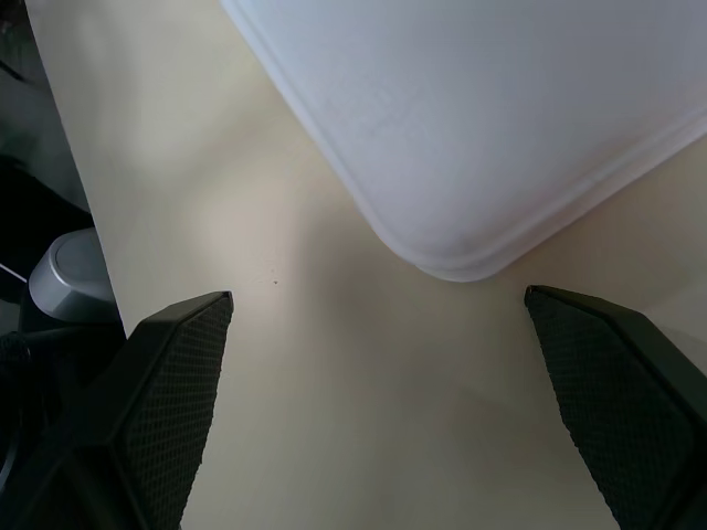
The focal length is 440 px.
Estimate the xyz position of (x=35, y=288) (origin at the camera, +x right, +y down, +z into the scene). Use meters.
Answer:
(-0.239, 0.018, 0.331)

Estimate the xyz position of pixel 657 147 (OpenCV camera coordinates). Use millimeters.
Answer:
(63, -24, 87)

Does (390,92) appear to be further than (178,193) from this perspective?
No

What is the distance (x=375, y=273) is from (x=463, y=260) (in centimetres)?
2.5

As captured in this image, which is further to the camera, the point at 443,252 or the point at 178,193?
the point at 178,193

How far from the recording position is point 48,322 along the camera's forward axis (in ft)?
1.089

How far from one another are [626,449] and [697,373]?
1.6 centimetres

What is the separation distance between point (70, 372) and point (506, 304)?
0.304 metres

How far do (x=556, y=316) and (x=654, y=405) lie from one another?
28 mm

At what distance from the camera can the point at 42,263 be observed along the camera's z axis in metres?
0.332

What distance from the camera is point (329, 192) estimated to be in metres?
0.130

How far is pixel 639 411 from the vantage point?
64 millimetres

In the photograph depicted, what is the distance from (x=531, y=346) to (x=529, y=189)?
0.112ft

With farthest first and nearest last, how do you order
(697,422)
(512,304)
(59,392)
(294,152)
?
(59,392) → (294,152) → (512,304) → (697,422)

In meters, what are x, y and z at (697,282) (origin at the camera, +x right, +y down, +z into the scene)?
(0.071, 0.004, 0.087)

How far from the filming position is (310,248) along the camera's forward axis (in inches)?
5.14

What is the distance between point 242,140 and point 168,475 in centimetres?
11.6

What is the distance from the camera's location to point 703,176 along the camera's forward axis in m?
0.086

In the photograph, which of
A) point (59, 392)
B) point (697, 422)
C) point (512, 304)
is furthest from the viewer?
point (59, 392)

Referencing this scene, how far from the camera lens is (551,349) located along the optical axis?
0.089m

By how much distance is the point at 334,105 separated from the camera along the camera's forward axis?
5.08 inches

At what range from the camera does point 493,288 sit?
10.0 cm

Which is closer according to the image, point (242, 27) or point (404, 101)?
point (404, 101)
